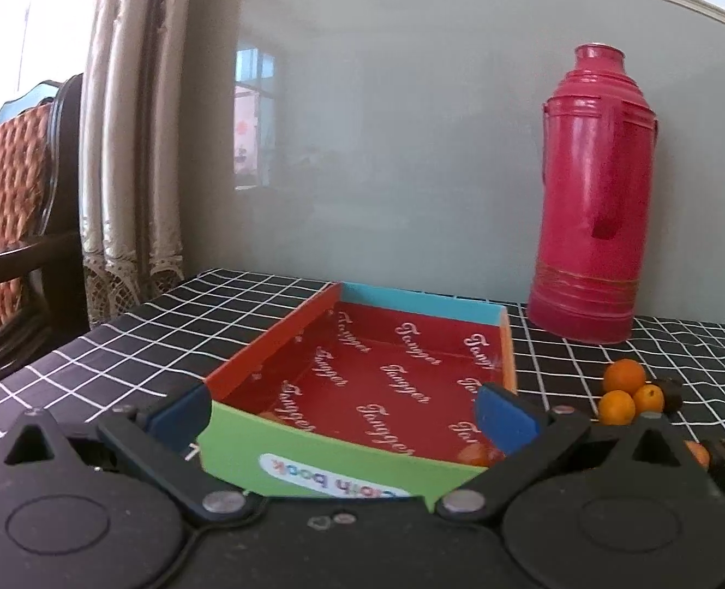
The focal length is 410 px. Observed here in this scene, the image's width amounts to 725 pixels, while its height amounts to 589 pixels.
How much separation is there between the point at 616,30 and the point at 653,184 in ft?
0.815

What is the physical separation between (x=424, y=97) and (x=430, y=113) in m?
0.026

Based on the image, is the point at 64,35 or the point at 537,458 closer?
the point at 537,458

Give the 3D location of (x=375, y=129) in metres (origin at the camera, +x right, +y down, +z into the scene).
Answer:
(0.020, -0.247, 0.576)

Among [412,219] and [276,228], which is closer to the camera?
[412,219]

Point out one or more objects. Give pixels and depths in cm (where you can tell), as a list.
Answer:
- orange fruit (474, 454)
- shallow cardboard box (383, 383): 33.2 cm

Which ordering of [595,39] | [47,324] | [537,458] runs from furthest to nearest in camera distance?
1. [47,324]
2. [595,39]
3. [537,458]

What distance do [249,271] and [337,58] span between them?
384 mm

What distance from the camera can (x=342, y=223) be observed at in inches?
24.60

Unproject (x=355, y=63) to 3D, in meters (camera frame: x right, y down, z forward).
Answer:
(-0.007, -0.354, 0.554)

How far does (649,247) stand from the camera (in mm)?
512

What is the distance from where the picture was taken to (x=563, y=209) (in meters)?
0.425

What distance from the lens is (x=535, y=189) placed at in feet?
1.775

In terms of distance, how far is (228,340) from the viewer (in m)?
0.394

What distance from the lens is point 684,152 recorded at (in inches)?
18.00

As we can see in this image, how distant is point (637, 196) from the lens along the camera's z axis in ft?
1.244

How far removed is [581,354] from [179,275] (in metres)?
0.618

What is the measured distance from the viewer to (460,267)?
59.7cm
